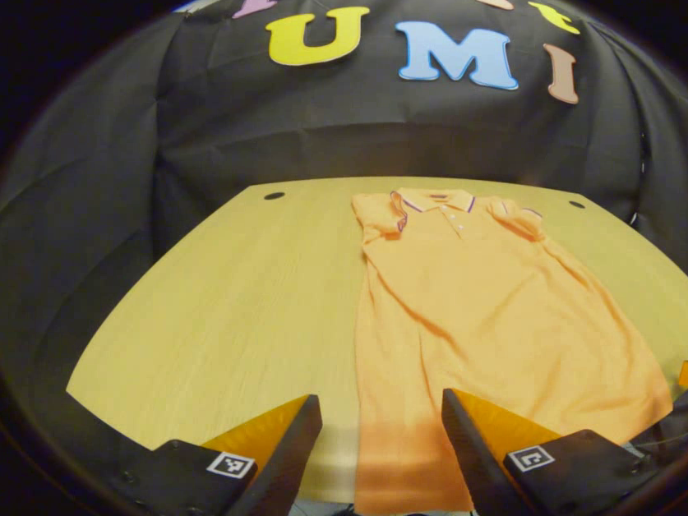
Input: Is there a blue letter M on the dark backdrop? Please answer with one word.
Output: Yes
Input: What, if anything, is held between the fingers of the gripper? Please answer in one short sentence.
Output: The gripper does not appear to be holding anything.
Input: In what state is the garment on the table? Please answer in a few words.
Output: Unfolded and spread out
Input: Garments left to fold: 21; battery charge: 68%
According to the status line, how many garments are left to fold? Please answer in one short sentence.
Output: There are 21 garments left to fold.
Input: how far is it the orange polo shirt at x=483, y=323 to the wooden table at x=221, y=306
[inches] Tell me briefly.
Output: I get 12.0 in.
